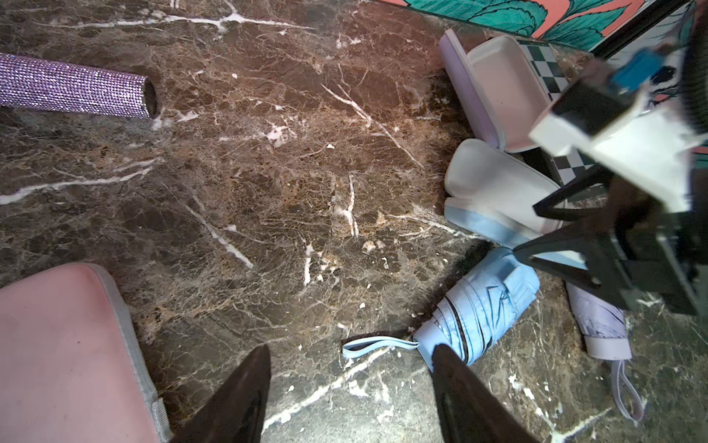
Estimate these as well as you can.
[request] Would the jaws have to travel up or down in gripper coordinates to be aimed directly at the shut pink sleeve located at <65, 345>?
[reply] Down
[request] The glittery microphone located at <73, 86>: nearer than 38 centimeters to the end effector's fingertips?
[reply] Yes
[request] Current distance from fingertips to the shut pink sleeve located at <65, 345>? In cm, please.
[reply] 19.3 centimeters
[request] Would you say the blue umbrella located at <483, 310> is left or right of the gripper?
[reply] Right
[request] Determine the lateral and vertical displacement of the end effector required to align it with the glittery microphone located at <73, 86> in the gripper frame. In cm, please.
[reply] 23.3 centimeters left and 8.4 centimeters up
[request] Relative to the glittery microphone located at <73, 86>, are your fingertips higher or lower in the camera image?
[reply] Lower
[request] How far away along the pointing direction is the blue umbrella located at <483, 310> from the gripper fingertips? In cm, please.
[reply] 12.6 centimeters
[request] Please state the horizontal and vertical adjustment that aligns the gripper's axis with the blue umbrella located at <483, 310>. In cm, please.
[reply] 14.1 centimeters right and 11.1 centimeters down
